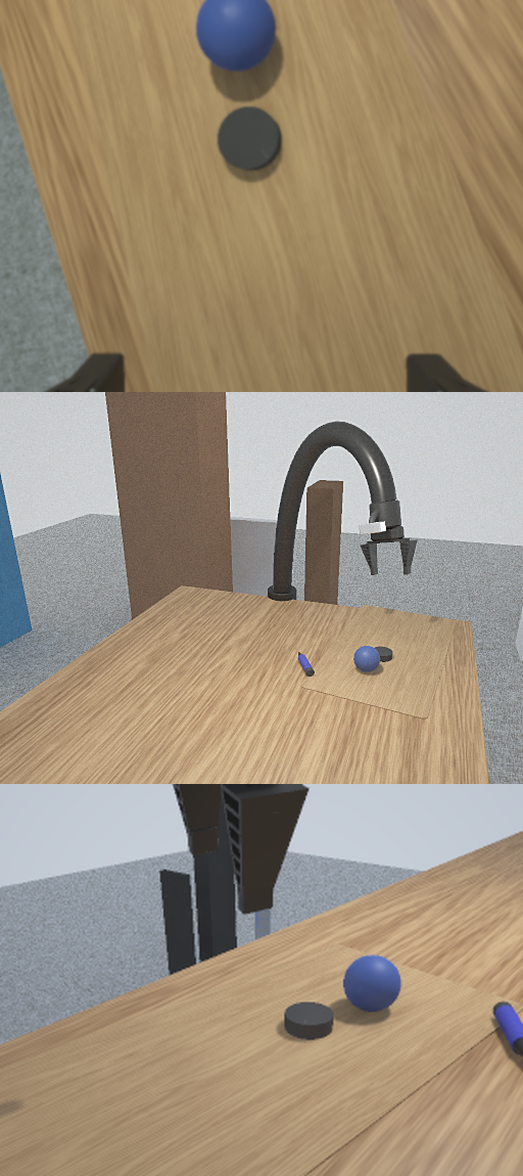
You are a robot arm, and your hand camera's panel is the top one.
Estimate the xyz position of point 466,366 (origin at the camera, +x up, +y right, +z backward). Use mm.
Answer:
(-107, 128, -244)

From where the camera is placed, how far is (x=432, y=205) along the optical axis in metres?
0.249

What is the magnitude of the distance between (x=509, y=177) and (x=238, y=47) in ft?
0.632

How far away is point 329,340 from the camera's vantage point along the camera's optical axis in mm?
264

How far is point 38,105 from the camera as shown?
1.085ft

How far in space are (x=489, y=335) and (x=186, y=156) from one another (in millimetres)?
239

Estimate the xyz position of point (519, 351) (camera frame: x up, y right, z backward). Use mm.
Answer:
(-94, 156, -238)

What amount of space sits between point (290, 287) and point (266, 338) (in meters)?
0.042

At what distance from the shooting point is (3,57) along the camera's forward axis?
34.2 centimetres

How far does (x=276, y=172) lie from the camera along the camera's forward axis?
0.900ft

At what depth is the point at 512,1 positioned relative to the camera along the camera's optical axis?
24.0cm

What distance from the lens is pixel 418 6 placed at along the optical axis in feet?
0.832

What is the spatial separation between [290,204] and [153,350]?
16.1 centimetres

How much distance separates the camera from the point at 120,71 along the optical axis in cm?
30.8

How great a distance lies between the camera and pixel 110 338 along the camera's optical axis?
1.012ft

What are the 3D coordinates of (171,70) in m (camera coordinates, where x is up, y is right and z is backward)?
(0.105, -0.075, -0.296)
